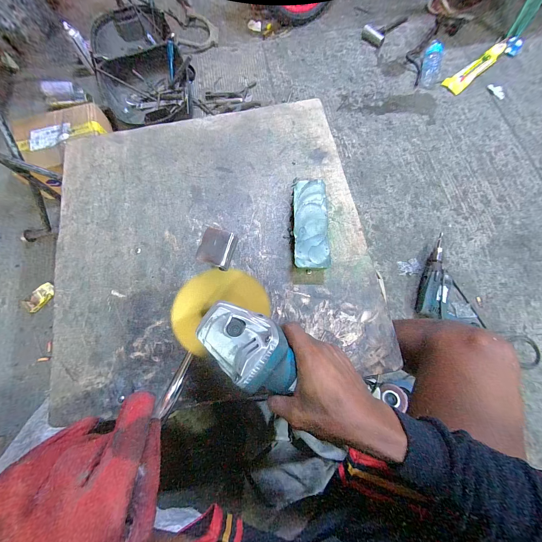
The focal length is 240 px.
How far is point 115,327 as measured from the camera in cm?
42.5

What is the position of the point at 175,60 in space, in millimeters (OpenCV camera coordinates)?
(-444, -982, 1098)

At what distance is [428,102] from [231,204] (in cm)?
131.3

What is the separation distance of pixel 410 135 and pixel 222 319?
1.295 m

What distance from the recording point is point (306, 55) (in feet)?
4.192

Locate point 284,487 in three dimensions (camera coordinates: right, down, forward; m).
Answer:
(0.038, 0.624, 0.677)

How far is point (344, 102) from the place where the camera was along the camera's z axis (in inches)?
46.15

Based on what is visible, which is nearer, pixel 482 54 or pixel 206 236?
pixel 206 236

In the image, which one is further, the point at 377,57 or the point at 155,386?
the point at 377,57

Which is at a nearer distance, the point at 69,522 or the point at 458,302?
the point at 69,522

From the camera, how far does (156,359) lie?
16.12 inches

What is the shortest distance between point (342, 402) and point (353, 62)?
1682 mm

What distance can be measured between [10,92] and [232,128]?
64.65 inches

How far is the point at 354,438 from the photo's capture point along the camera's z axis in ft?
0.737

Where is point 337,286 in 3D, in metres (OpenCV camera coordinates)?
(0.123, 0.028, 0.434)

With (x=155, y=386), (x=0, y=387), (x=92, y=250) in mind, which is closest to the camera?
(x=155, y=386)

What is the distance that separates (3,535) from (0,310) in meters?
1.149

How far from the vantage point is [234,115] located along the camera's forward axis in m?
0.553

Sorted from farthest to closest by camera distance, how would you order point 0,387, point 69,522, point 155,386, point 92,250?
point 0,387, point 92,250, point 155,386, point 69,522

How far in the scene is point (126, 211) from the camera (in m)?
0.490

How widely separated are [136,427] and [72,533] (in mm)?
64

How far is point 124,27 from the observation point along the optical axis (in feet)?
4.079

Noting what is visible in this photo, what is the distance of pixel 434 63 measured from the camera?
1.197m
